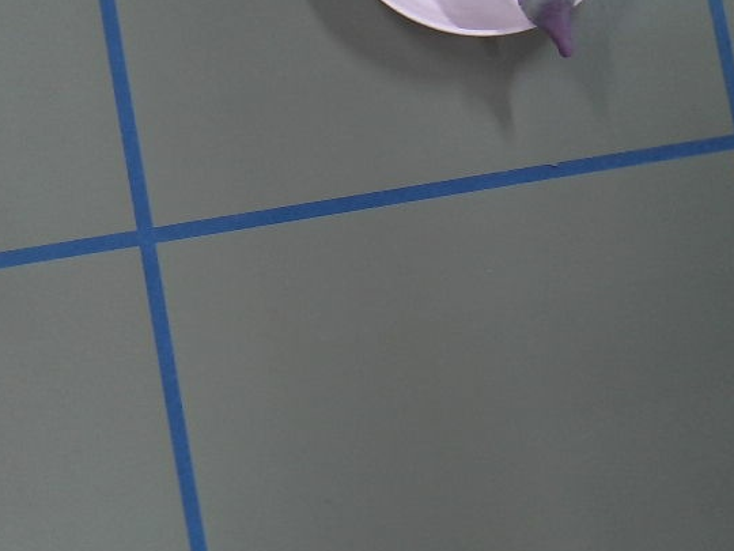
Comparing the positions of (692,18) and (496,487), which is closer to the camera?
(496,487)

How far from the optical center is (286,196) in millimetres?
409

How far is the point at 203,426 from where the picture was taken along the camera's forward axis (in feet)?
1.300

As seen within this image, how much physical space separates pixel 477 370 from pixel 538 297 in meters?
0.063

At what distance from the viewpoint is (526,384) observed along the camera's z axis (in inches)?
16.33

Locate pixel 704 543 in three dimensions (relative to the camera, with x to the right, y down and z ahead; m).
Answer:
(0.223, 0.177, 0.418)

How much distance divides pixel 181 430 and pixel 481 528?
0.663 feet

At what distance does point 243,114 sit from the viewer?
40.9 cm

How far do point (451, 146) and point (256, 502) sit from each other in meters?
0.262

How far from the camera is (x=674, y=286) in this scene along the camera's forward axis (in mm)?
427

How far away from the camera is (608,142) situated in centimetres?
42.8

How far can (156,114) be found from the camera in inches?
15.93

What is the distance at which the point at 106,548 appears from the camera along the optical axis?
0.387m

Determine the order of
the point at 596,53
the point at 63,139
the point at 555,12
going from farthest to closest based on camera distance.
the point at 596,53, the point at 63,139, the point at 555,12

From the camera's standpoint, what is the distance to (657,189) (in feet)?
1.409

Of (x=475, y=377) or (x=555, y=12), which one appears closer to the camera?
(x=555, y=12)

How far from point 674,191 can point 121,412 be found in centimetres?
39.1

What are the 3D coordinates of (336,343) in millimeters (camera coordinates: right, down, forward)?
(-20, 44, 406)

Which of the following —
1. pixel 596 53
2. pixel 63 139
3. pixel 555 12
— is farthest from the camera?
pixel 596 53

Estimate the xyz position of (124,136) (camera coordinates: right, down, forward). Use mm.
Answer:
(-156, -89, 402)

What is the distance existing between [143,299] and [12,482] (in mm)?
137

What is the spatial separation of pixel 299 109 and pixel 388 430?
0.709ft

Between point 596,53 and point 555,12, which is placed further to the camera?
point 596,53
